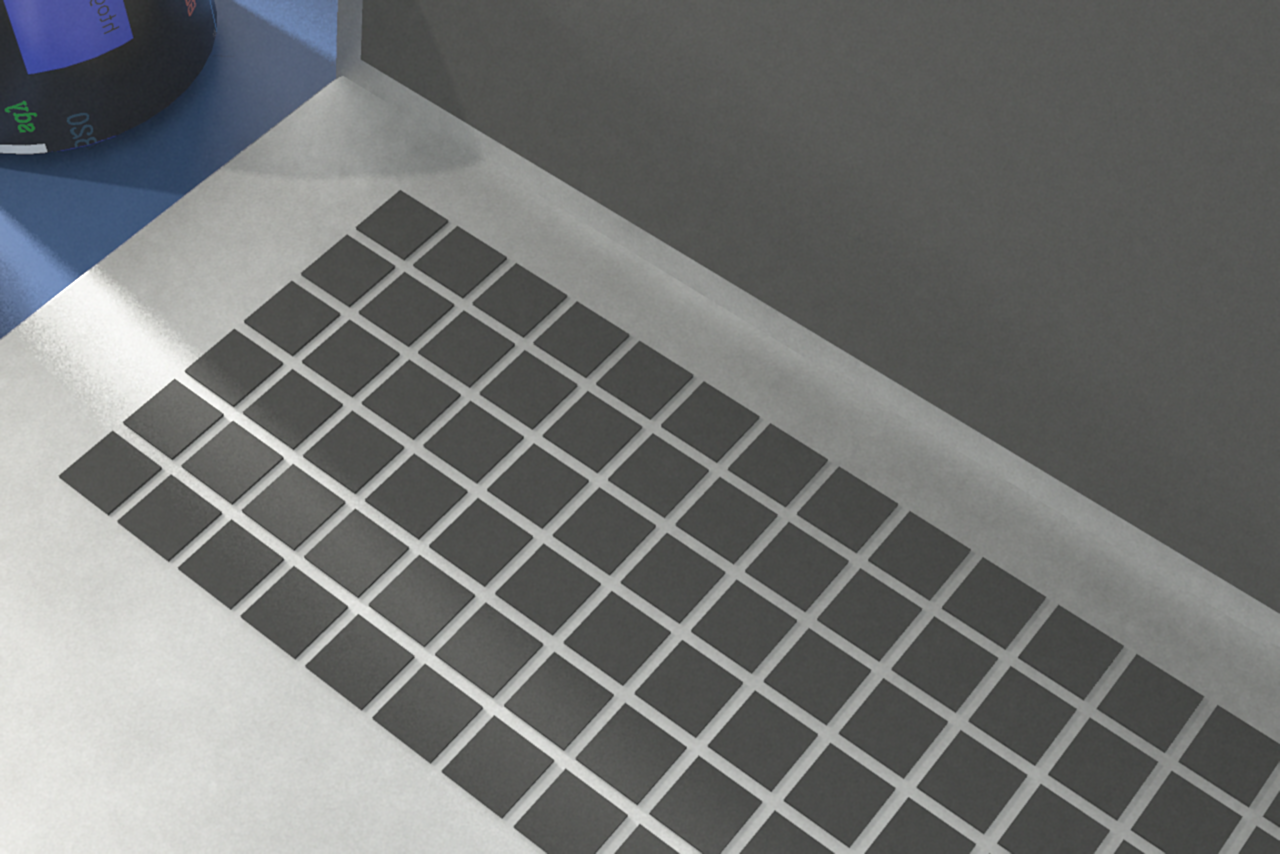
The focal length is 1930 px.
Which has the lower depth value, the surface at (1204, 439) or the surface at (247, 341)? Tell me briefly.

Closer: the surface at (1204, 439)

What's the distance from my viewpoint to the surface at (265, 134)? Tell me briefly.

Depth: 49.2 centimetres.

distance from the surface at (265, 134) to the surface at (635, 409)? Tell me briefly.

It comes to 12.8 centimetres.

By what amount is the surface at (209, 4) deeper than the surface at (1006, 370)? Tell me briefly.

The surface at (209, 4) sits 10.0 centimetres further back.

So how far away from us is the surface at (635, 409) in this picture? Tell me briefly.

That's 44.1 centimetres.

what depth is the surface at (102, 422) at
Tell me briefly.

Around 43.8 centimetres.

what's the real distance the surface at (102, 422) to the surface at (247, 341)
Tell me briefly.

~3.8 centimetres

